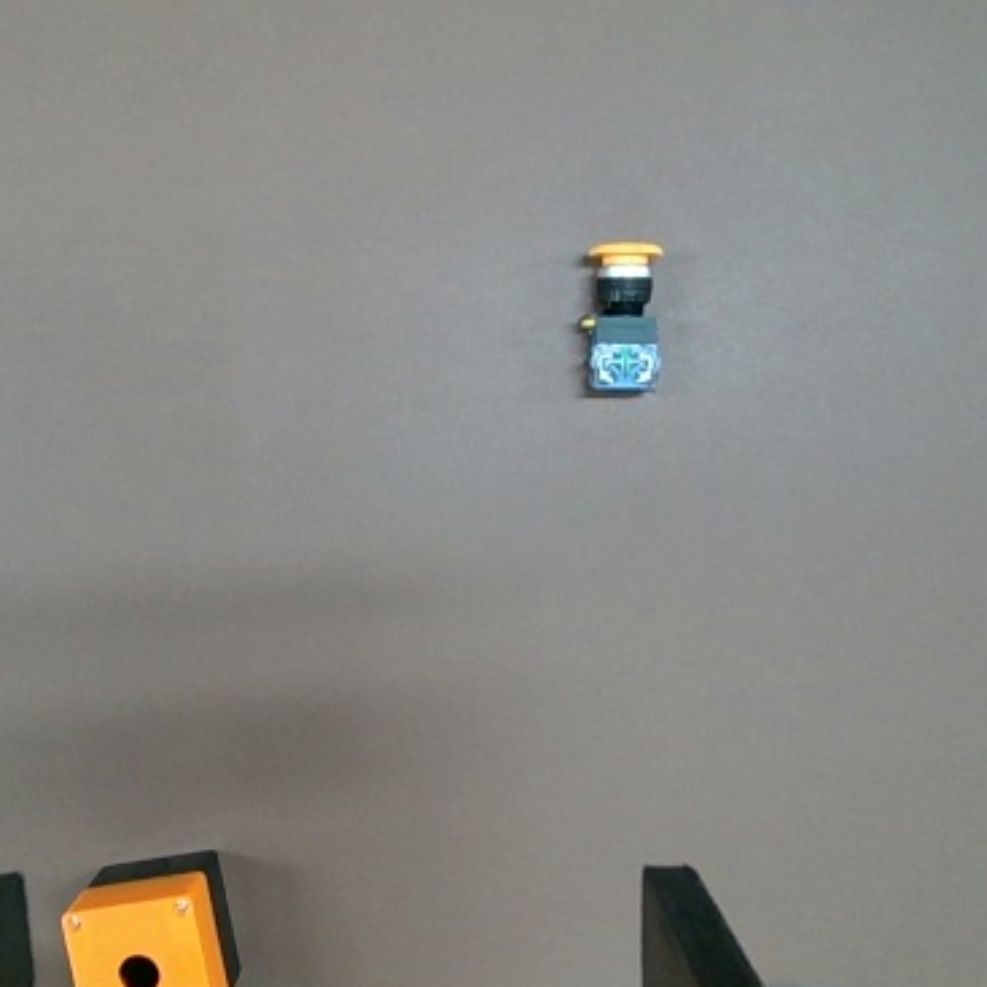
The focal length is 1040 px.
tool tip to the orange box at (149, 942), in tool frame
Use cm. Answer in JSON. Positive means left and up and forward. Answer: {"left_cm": 11.9, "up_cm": -20.9, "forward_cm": 35.8}
